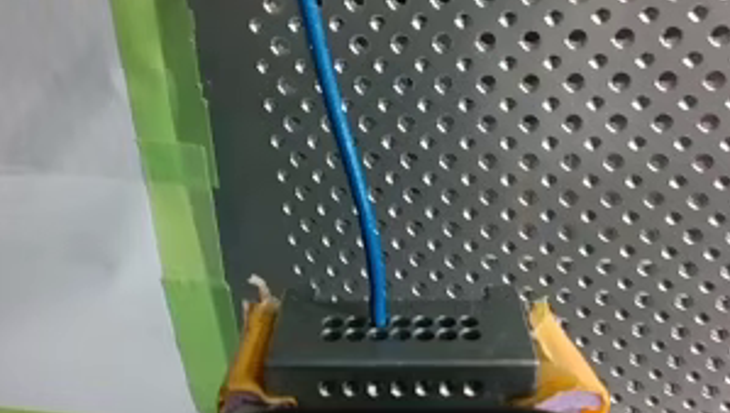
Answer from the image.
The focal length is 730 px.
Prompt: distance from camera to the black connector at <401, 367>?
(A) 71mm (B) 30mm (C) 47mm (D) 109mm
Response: D

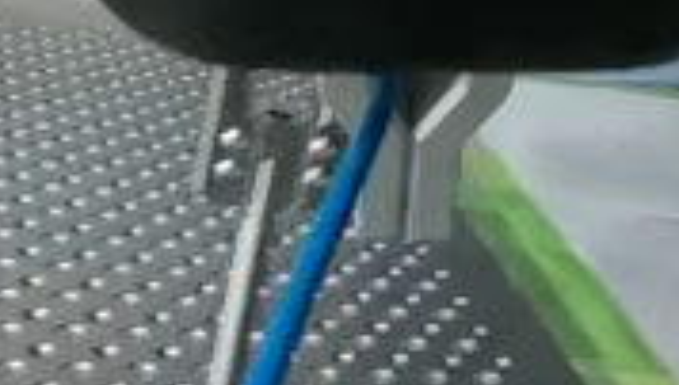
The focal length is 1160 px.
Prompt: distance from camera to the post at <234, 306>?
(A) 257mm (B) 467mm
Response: A

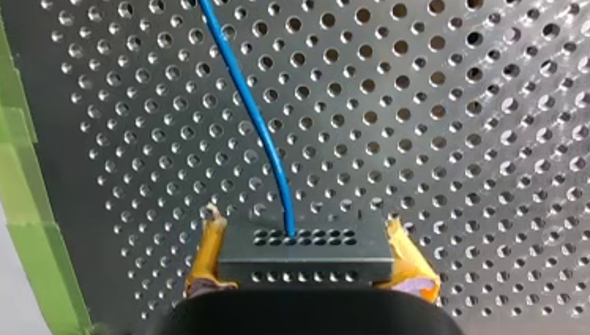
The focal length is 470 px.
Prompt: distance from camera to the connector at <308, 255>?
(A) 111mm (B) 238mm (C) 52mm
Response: A

